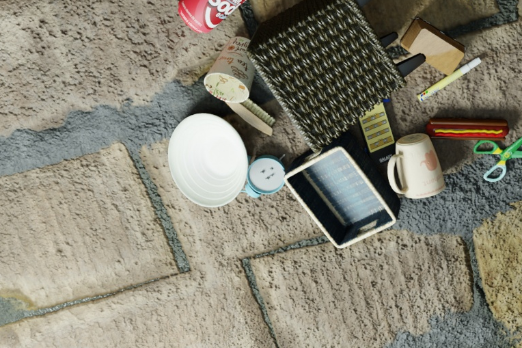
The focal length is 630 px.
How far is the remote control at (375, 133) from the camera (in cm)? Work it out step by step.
Opposite edges: (370, 109), (386, 162)
True size across the line of sight ~ 10.3 cm
Apparent size = sqrt((386 - 370)**2 + (162 - 109)**2) = 55 px
Depth = focal length * true size / apparent size = 630 * 10.3 / 55 = 118.0 cm
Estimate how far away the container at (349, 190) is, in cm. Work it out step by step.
Opposite edges: (307, 151), (368, 236)
True size across the line of sight ~ 19.8 cm
Apparent size = sqrt((368 - 307)**2 + (236 - 151)**2) = 105 px
Depth = focal length * true size / apparent size = 630 * 19.8 / 105 = 118.8 cm
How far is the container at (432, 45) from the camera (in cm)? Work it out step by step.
Opposite edges: (406, 30), (459, 63)
True size across the line of sight ~ 11.2 cm
Apparent size = sqrt((459 - 406)**2 + (63 - 30)**2) = 62 px
Depth = focal length * true size / apparent size = 630 * 11.2 / 62 = 113.8 cm
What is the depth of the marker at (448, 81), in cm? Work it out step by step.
Opposite edges: (418, 99), (480, 59)
True size across the line of sight ~ 13.7 cm
Apparent size = sqrt((480 - 418)**2 + (99 - 59)**2) = 74 px
Depth = focal length * true size / apparent size = 630 * 13.7 / 74 = 116.6 cm
